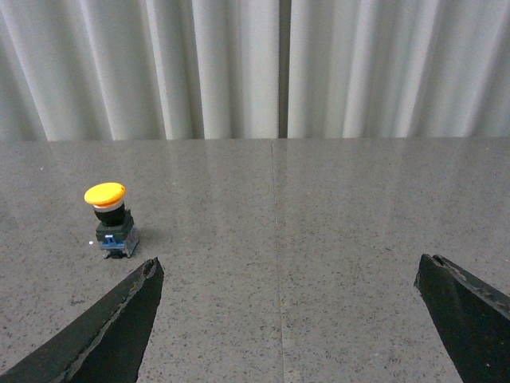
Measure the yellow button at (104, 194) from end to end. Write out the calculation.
True size ≈ 3.7 cm
Endpoints: (84, 194), (123, 194)
Size in the image = 123 - 84 = 39 px
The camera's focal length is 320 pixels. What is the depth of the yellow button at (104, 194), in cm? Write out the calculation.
Depth = focal length × true size / size in the image = 320 × 3.7 / 39 = 30.4 cm
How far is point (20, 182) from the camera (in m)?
0.510
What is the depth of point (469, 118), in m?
0.659
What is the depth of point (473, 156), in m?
0.570
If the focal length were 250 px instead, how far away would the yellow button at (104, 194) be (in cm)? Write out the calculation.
Depth = focal length × true size / size in the image = 250 × 3.7 / 39 = 23.7 cm
